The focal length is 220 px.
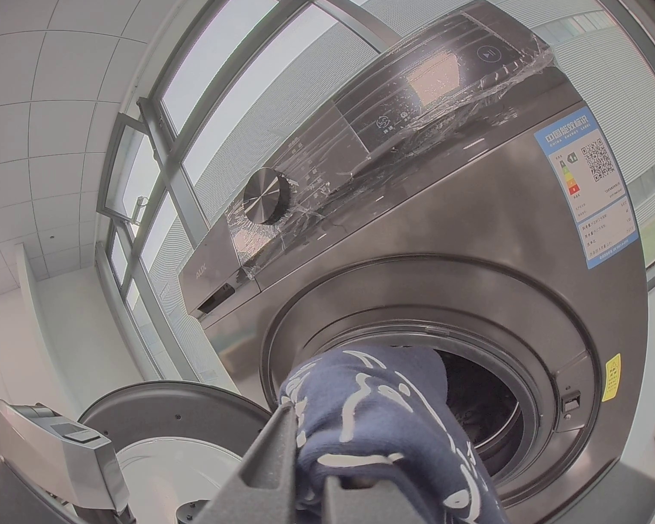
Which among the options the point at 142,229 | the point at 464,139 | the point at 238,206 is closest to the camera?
the point at 464,139

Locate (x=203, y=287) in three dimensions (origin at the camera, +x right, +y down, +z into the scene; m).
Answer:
(-0.196, 0.037, 0.320)

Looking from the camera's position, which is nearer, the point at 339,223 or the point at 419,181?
the point at 419,181

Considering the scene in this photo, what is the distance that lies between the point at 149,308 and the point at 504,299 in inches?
118.05

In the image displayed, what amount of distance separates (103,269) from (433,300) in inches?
173.89

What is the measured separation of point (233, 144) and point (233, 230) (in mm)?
1256

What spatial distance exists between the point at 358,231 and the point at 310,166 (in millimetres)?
76

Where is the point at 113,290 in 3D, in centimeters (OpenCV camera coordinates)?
(-343.1, 37.0, 259.3)

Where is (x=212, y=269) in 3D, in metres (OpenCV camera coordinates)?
(-0.166, 0.008, 0.299)

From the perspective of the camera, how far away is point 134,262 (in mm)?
2197

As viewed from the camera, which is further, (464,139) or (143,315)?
(143,315)

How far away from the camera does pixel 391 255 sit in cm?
19.2

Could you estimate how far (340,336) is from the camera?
0.777 feet

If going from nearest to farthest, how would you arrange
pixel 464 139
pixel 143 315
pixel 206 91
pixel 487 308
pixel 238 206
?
pixel 464 139 → pixel 487 308 → pixel 238 206 → pixel 206 91 → pixel 143 315

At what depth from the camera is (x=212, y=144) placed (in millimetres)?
1306

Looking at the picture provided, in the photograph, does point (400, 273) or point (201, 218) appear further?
point (201, 218)

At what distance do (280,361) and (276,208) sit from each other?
0.715 feet

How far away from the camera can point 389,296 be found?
208 mm

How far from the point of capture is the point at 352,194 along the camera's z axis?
19.0cm

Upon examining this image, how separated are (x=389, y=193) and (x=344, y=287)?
10.1cm

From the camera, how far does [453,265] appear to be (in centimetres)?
17.3

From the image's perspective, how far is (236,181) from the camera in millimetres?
1250

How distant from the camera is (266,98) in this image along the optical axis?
41.65 inches
